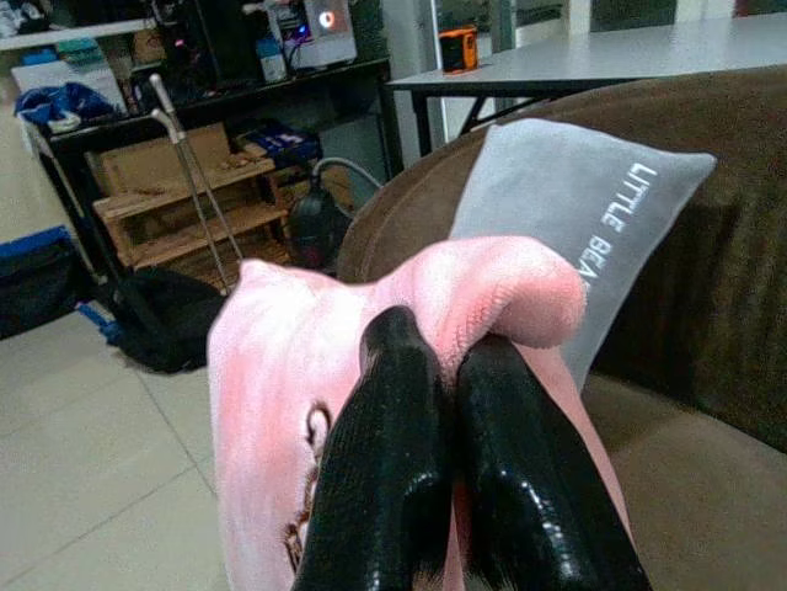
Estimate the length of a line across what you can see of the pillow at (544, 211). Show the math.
Physical size: about 23.1 cm
Edges: (473, 168), (640, 269)
Size in the image = sqrt((640 - 473)^2 + (269 - 168)^2) = 195 px
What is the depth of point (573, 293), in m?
0.085
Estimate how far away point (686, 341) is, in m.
0.584
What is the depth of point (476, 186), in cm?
60.8
